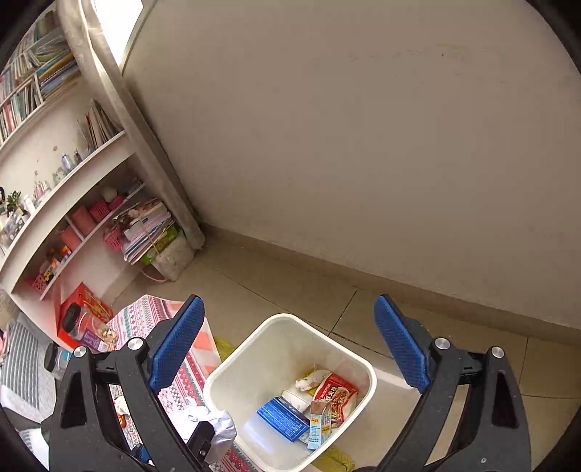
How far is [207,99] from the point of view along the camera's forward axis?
51.0 cm

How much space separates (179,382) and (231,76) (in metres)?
0.663

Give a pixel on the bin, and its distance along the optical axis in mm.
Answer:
(254, 367), 374 mm

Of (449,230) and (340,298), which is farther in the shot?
(340,298)

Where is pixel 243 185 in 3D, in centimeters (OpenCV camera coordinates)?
(-14.9, -16.5, 68.9)

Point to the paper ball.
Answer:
(224, 430)

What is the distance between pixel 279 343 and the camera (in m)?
0.403

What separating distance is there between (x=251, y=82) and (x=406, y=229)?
0.456 metres

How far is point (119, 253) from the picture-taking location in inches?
43.82

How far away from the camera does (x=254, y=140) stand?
526mm

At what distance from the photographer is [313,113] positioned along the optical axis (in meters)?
0.377

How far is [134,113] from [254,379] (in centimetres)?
107.9

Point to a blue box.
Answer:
(283, 418)

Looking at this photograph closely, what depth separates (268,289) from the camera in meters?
0.793

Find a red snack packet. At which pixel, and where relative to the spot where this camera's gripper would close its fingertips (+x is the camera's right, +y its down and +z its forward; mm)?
(336, 394), offset (100, 315, 274)

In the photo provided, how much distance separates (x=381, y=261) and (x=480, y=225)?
27.7 cm

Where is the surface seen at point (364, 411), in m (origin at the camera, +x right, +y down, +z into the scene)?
(0.171, 0.405, 0.383)

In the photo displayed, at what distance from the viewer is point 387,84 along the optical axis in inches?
10.15

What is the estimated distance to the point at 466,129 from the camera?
222mm

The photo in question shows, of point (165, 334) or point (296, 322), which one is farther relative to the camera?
point (296, 322)

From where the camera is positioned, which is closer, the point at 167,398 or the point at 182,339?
the point at 182,339
